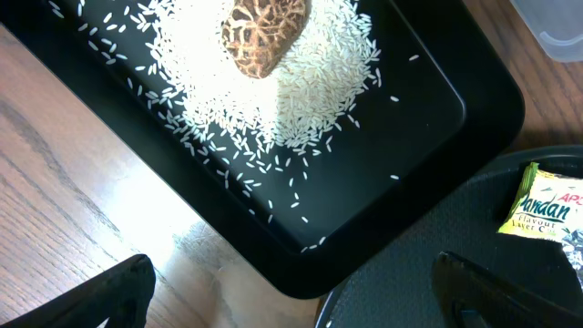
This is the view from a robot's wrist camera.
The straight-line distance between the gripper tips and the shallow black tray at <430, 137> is 162 millimetres.
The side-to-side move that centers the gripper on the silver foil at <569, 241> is 213 millimetres right.
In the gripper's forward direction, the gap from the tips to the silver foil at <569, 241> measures 106 millimetres.
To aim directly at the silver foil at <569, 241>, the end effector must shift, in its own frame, down.
